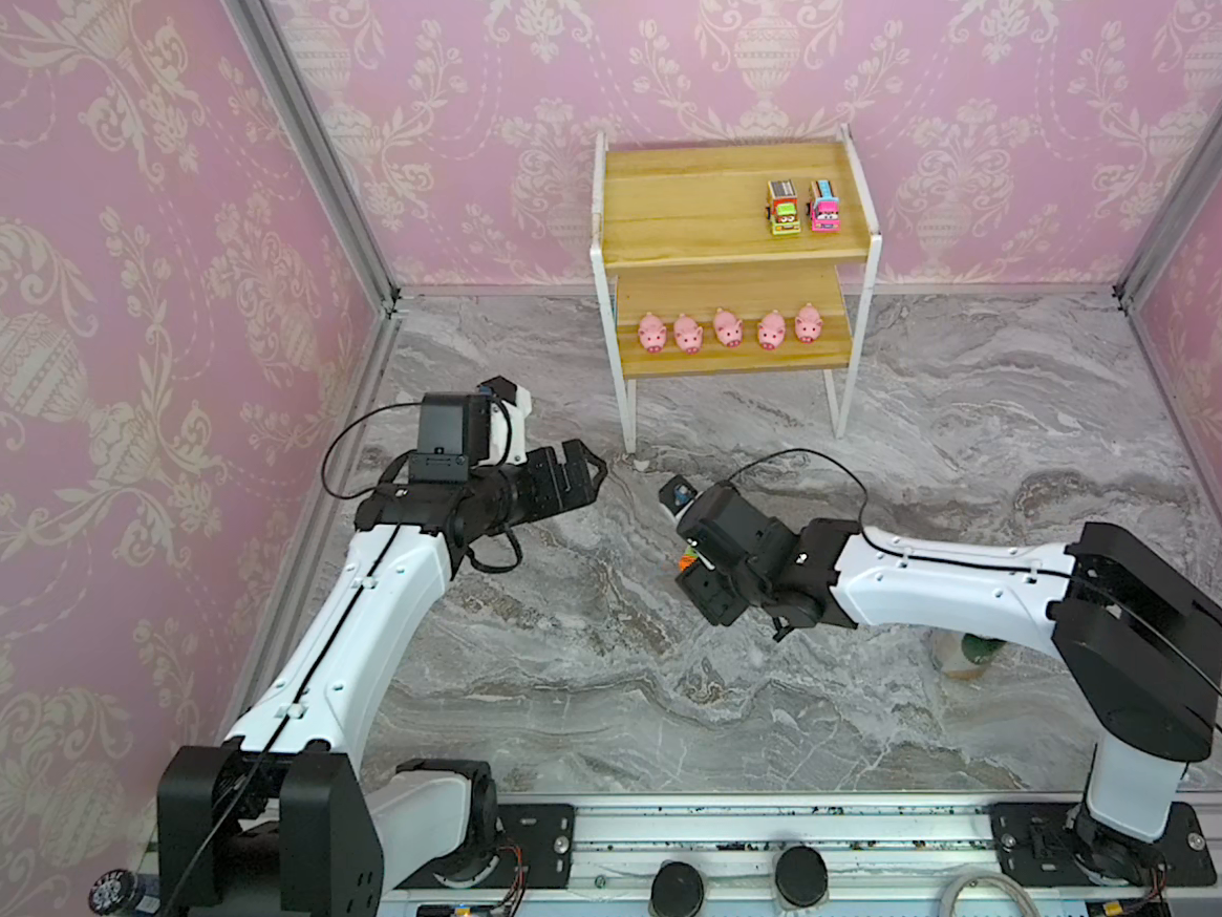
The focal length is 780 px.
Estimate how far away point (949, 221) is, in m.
1.18
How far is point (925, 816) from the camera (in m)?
0.79
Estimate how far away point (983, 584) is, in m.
0.52
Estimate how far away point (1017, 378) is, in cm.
112.8
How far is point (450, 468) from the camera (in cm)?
64.9
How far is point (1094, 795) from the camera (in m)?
0.63
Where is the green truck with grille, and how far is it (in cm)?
(783, 208), 81.0 cm
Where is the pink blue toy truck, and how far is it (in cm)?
(823, 211), 81.0 cm
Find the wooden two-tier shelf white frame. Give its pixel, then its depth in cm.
(726, 254), 81.2 cm
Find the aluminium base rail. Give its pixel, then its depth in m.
(458, 847), 0.641 m
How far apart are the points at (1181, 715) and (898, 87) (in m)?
0.78
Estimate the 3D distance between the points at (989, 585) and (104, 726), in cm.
78.4
